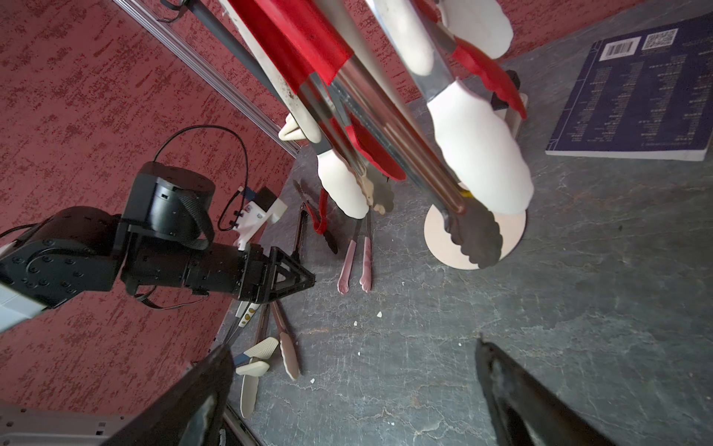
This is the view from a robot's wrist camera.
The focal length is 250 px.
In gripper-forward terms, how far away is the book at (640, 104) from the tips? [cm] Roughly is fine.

Roughly 26 centimeters.

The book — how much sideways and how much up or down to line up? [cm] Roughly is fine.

Right by 34 centimeters, then up by 7 centimeters.

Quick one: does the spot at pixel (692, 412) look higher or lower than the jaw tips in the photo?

Lower.

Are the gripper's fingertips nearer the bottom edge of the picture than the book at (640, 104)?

Yes.

